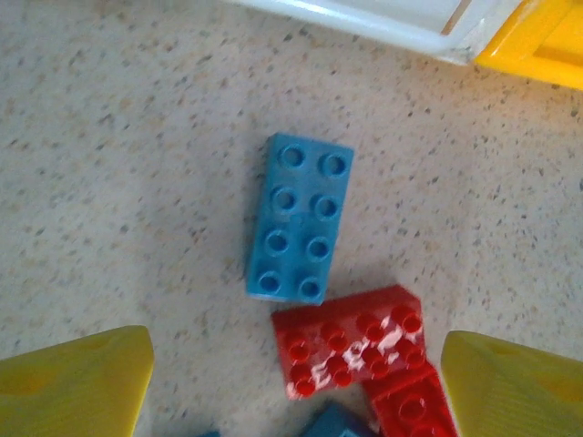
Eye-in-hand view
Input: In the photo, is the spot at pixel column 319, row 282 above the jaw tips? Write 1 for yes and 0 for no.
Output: 1
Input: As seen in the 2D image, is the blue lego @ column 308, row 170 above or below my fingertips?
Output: Above
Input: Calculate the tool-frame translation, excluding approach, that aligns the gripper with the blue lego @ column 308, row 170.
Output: Right 0.4 centimeters, up 2.8 centimeters
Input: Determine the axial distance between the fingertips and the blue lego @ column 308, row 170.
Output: Approximately 5.9 centimeters
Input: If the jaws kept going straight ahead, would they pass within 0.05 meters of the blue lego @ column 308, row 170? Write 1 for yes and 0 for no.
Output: 1
